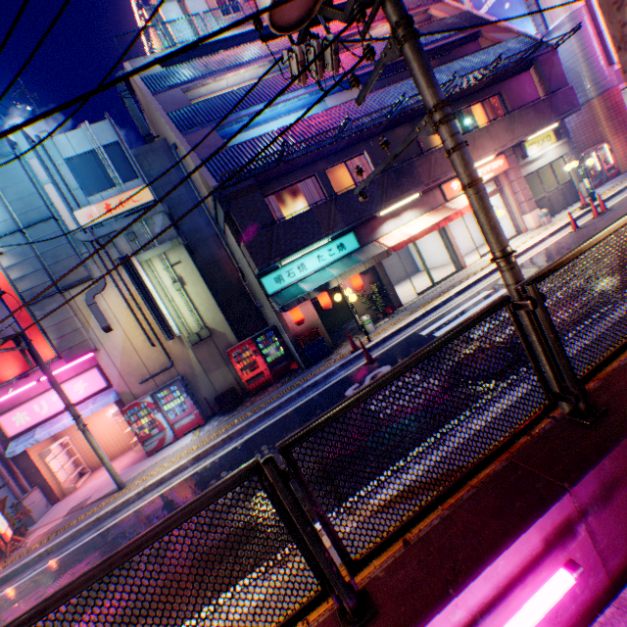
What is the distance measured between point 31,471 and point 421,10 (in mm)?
29585

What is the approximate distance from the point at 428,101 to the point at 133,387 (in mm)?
13577

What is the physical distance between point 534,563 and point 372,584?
3.75 feet

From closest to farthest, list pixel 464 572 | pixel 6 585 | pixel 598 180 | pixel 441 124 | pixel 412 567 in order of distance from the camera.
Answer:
pixel 464 572 < pixel 412 567 < pixel 441 124 < pixel 6 585 < pixel 598 180

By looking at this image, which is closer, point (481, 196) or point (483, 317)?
point (483, 317)

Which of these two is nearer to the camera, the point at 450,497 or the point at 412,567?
the point at 412,567

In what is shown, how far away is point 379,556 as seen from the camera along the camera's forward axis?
363cm

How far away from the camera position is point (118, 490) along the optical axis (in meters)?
10.2

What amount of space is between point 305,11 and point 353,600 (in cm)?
603

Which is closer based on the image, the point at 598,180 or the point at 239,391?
the point at 239,391

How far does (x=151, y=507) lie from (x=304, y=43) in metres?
10.8

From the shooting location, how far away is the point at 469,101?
1523 centimetres

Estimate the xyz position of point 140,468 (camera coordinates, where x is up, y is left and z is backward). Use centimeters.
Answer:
(-553, 615, -1116)

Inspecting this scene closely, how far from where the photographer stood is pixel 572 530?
2287mm

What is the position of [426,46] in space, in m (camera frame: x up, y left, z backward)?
(13.29, -5.63, -15.61)

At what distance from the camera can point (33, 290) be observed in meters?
11.4

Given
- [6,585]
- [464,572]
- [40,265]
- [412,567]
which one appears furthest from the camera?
[40,265]

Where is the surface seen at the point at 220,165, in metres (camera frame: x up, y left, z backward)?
(5.43, 3.39, -11.48)

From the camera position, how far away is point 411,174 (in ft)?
42.0

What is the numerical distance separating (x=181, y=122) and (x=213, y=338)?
9.00m

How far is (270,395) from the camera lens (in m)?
11.6

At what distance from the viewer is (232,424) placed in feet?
34.9

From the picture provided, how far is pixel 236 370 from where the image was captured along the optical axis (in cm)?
1367
